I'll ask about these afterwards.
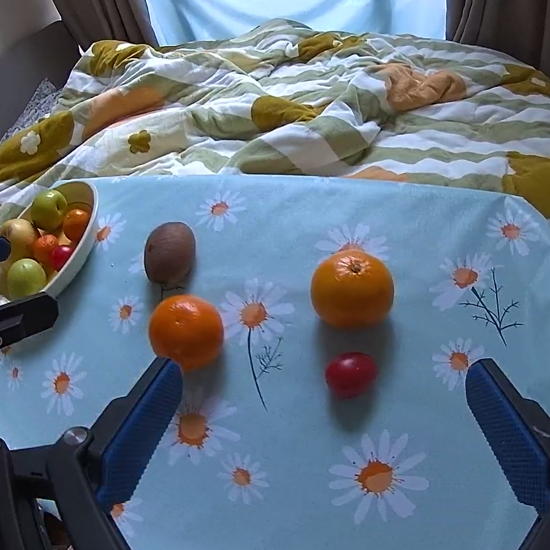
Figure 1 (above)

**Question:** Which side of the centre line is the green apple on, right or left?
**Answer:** left

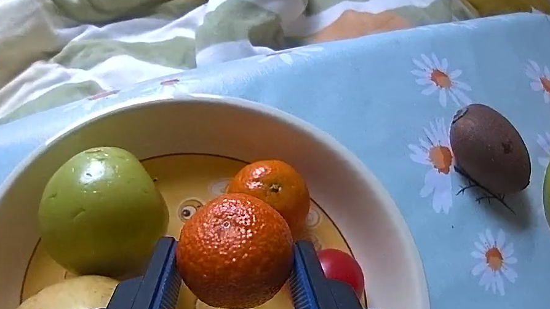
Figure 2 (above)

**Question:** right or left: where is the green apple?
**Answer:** left

